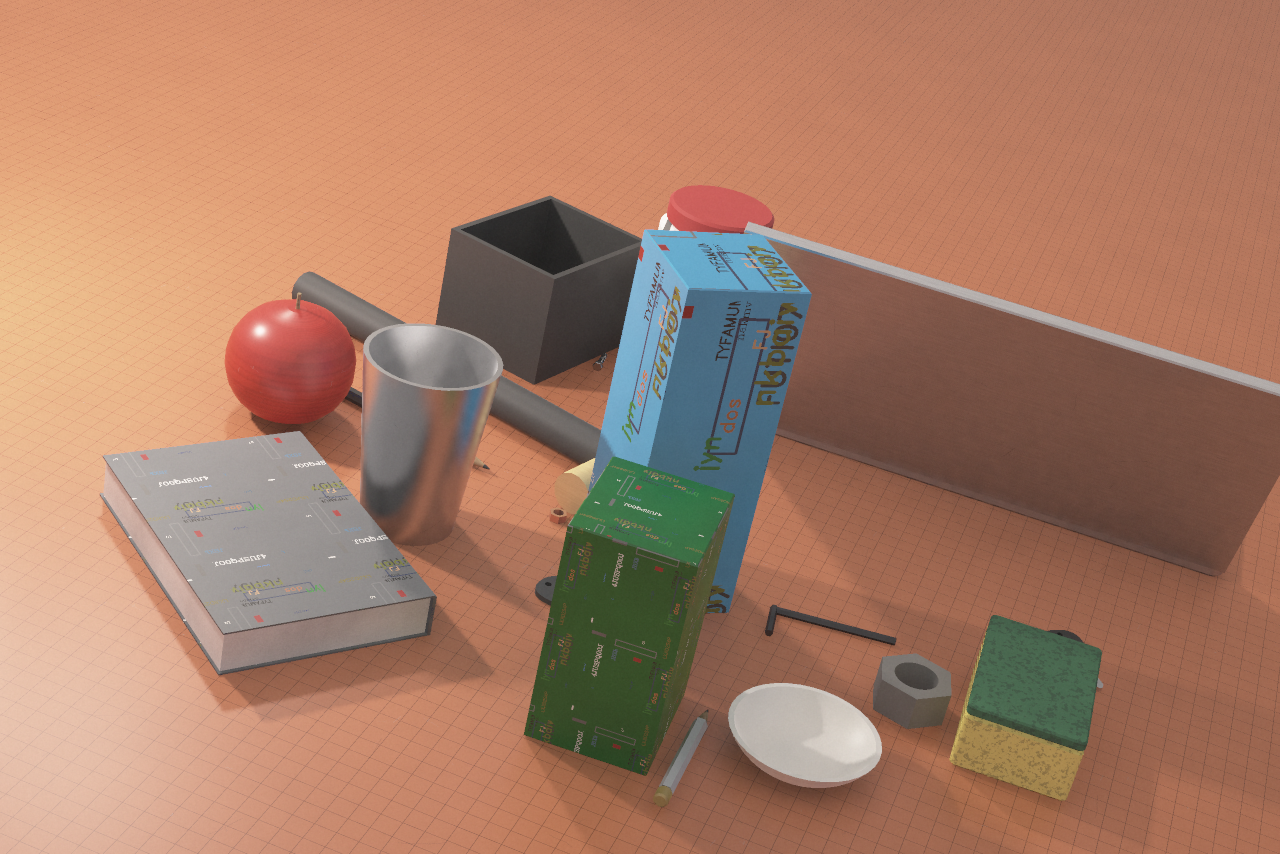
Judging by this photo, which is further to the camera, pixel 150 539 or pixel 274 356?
pixel 274 356

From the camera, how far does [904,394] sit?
4.151 feet

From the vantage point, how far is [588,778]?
1.004m

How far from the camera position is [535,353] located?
53.04 inches

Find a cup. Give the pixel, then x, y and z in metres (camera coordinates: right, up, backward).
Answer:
[422,426], at (-0.119, 0.000, -1.108)

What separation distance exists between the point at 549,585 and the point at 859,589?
0.634ft

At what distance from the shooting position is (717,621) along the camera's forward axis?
3.771 feet

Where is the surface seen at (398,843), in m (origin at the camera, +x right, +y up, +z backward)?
(-0.111, -0.192, -0.935)

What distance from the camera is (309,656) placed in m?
1.044

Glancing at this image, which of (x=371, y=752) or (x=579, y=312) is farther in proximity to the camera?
(x=579, y=312)

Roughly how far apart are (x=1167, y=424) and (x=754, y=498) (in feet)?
0.847

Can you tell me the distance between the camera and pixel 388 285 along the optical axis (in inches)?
56.90

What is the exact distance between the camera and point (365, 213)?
154.7 centimetres

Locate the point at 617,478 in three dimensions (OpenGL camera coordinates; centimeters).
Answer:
(-1.1, -2.6, -101.1)

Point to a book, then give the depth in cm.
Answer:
(264, 551), 107.5 cm

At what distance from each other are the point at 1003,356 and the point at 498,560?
319 mm

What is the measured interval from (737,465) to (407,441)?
0.182m

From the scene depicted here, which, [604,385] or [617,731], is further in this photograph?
[604,385]

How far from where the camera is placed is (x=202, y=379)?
1275 millimetres
